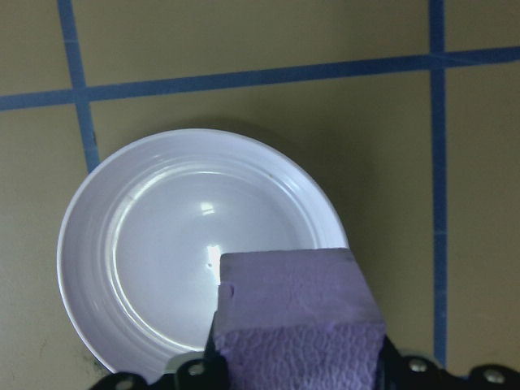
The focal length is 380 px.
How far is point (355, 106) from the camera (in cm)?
25.2
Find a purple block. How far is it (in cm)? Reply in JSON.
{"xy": [298, 325], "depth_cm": 11.6}
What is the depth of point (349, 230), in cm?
26.9
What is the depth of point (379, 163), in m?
0.259
